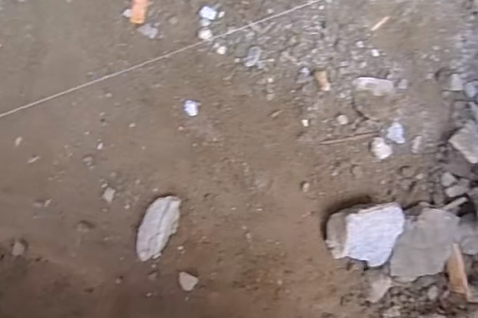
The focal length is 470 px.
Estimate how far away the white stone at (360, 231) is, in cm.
40.9
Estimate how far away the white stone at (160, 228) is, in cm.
41.5
